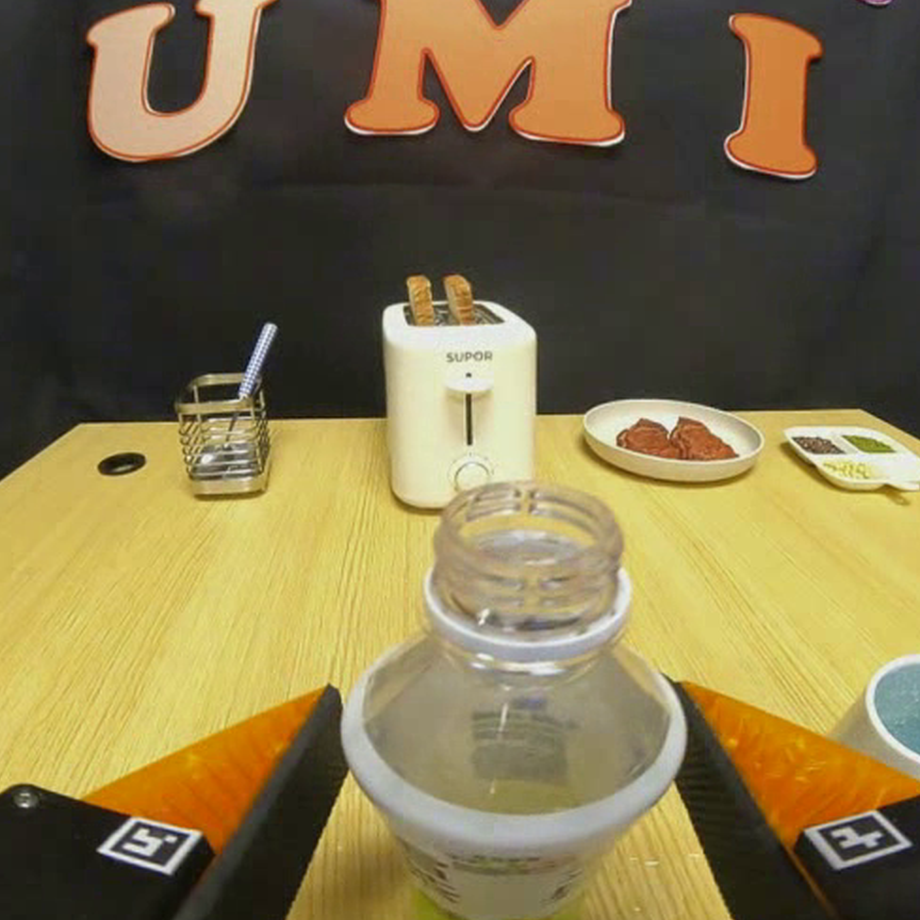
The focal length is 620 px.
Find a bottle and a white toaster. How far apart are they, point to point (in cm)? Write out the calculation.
Bottle: at (515, 724), depth ≈ 9.2 cm
White toaster: at (457, 362), depth ≈ 41.9 cm
Offset across the image ≈ 12.1 cm
Depth offset = 41.9 - 9.2 = 32.7 cm
Straight-line distance = √(offset across the image² + depth offset²) = √(12.1² + 32.7²) = 34.9 cm
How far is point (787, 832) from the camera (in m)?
0.075
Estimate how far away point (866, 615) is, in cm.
34.4
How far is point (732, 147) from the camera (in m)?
0.674
